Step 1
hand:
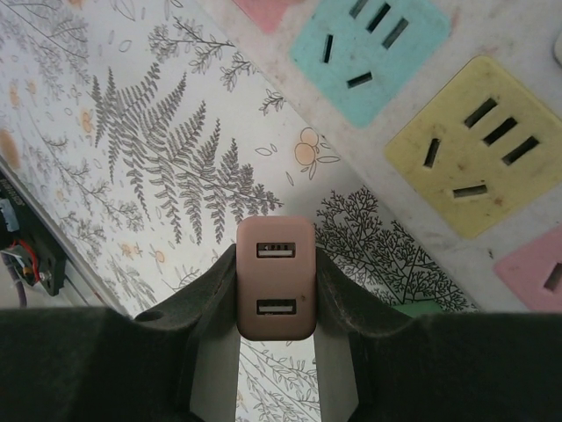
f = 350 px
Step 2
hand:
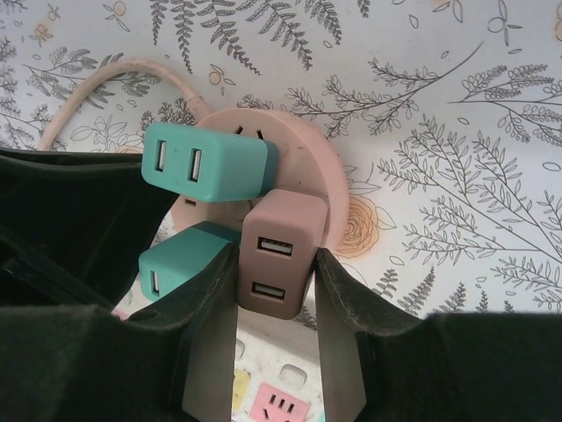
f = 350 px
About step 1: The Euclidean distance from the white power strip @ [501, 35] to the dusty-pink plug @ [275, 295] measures 90 mm.
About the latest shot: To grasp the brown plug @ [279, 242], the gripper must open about 26 mm.
